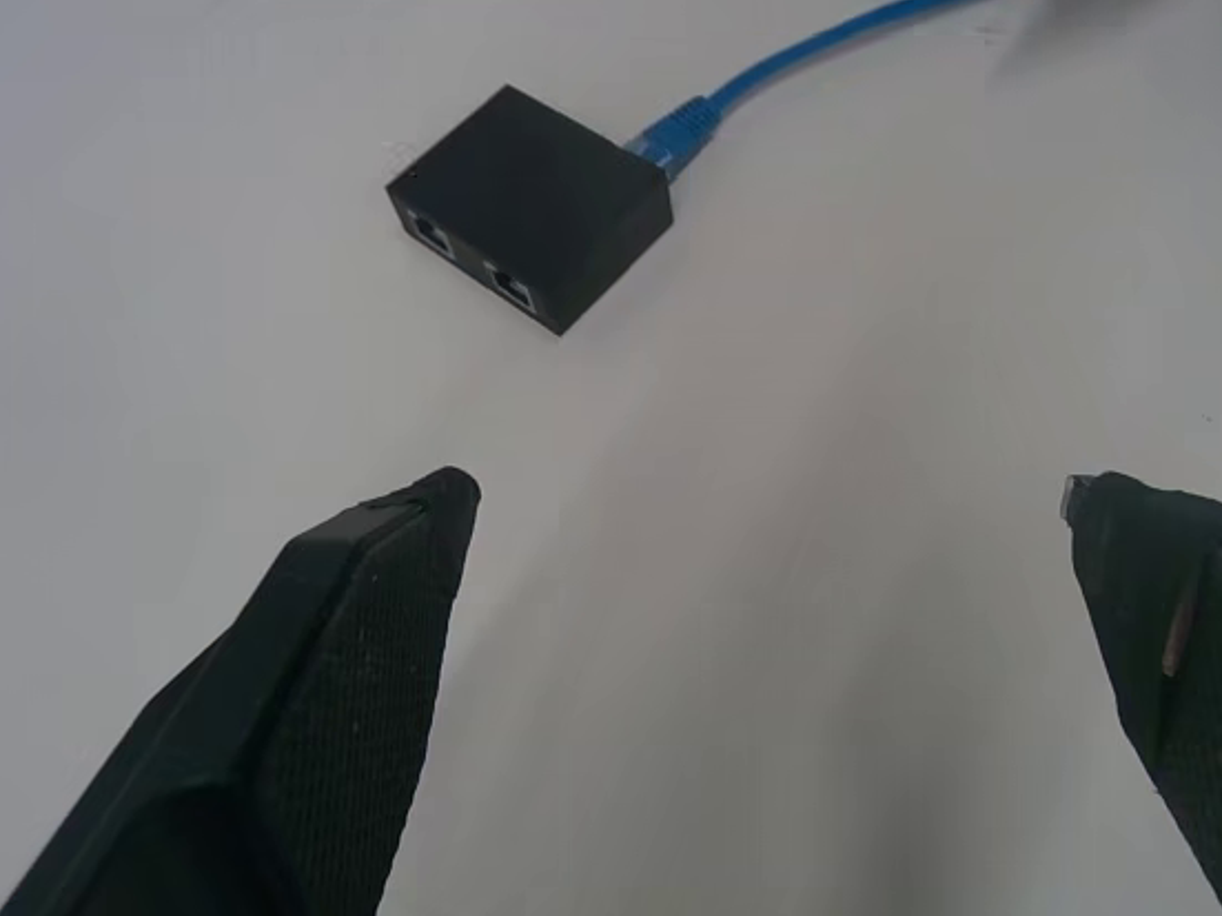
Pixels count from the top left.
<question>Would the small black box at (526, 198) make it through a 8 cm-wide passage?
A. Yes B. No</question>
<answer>A. Yes</answer>
